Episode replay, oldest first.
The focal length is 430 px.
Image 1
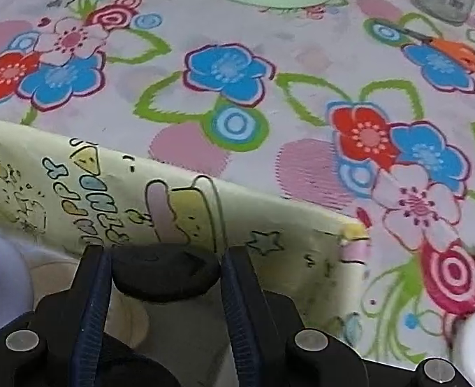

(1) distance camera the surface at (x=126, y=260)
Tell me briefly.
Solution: It's roughly 4.9 in from the lens.
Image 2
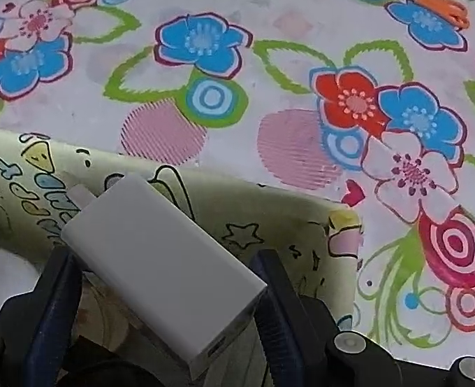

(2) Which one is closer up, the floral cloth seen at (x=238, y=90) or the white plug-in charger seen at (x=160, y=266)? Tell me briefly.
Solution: The white plug-in charger, by the look of it.
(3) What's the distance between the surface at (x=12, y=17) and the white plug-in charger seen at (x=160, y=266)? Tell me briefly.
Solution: Straight line: 13.5 in.
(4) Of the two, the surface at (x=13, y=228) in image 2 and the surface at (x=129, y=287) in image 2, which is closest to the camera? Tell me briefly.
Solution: The surface at (x=129, y=287) in image 2 sits closer.
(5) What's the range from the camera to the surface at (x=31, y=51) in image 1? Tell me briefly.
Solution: It's 13.4 in away.
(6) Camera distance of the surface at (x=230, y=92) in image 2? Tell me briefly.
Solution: That's 11.3 in.
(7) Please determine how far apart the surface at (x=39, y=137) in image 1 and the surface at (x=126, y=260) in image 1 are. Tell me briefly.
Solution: It comes to 2.6 in.
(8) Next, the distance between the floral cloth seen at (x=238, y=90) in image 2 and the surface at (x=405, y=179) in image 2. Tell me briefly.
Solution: 5.0 in or so.
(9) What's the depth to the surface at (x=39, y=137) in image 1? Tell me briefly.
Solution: The depth is 6.0 in.
